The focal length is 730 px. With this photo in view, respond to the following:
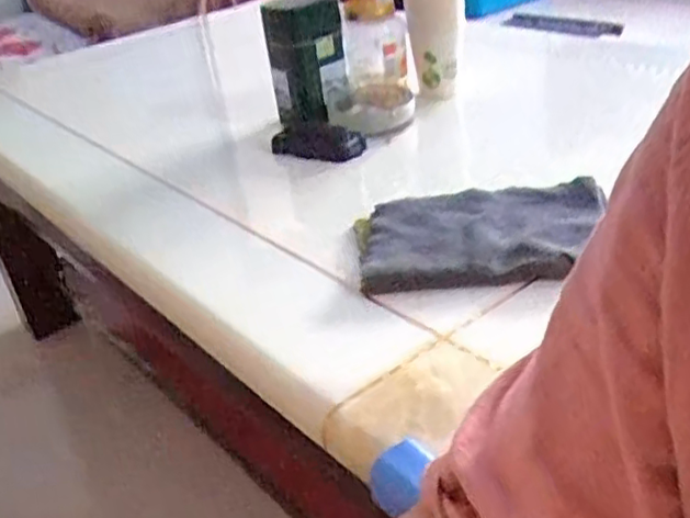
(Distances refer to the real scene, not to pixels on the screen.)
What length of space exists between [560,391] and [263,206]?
1.913 ft

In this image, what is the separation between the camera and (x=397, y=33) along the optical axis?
939mm

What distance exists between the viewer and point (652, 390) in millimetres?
235

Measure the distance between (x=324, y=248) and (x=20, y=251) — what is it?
69.5 centimetres

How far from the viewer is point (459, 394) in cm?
46.7

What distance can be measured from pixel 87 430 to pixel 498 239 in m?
1.242

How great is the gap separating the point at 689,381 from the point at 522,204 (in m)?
0.425

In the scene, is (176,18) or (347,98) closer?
(347,98)

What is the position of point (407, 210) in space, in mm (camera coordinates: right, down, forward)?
(57, -44, 667)

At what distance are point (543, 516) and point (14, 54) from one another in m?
1.432

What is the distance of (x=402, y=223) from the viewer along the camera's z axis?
648 millimetres

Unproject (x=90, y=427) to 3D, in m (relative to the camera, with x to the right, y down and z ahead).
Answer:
(-0.543, 0.359, 1.568)

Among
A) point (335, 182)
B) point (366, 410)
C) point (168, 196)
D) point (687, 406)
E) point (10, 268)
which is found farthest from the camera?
point (10, 268)

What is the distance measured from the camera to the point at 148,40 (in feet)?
4.170

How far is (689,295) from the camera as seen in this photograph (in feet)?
0.712

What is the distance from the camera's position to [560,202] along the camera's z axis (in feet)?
2.095

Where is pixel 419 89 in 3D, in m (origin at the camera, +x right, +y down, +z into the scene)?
(0.097, -0.220, 0.953)

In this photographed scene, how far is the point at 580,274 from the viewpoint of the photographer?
0.279 m

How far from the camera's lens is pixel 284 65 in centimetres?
86.7

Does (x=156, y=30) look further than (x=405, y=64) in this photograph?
Yes

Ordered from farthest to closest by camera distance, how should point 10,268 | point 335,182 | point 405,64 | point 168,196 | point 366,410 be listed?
1. point 10,268
2. point 405,64
3. point 335,182
4. point 168,196
5. point 366,410

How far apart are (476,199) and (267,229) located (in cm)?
29.2

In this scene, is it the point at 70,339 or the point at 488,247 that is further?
the point at 70,339
